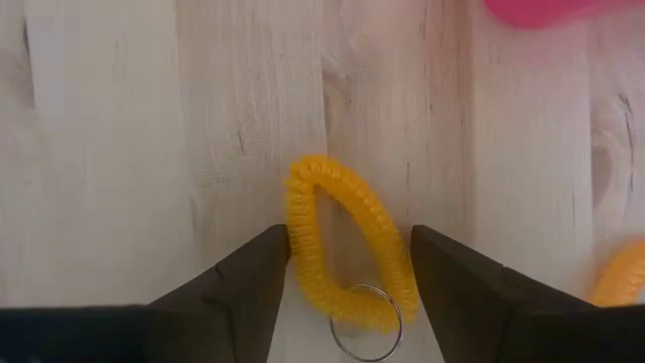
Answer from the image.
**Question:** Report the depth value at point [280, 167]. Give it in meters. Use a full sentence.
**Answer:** Point [280, 167] sits 0.107 m from the camera.

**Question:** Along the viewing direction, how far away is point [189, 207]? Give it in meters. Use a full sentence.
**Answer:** Point [189, 207] has a depth from the camera of 0.106 m.

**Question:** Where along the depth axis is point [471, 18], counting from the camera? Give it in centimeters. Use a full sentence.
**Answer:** The distance from the camera to point [471, 18] is 10.8 cm.

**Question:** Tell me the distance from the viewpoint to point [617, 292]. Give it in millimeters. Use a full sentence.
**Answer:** In this image, the depth of point [617, 292] is roughly 114 mm.

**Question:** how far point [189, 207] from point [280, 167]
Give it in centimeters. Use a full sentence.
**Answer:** The actual distance between point [189, 207] and point [280, 167] is close to 3.2 cm.

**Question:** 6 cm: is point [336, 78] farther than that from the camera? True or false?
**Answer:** true

